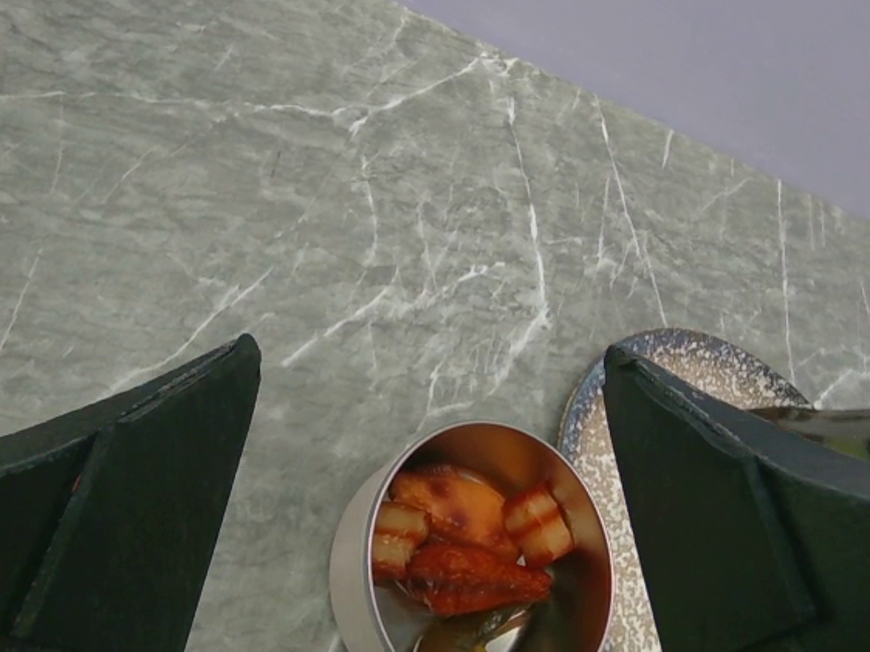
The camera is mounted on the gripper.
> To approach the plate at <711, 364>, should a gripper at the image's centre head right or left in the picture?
Right.
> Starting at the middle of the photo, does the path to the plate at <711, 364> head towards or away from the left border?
Away from.
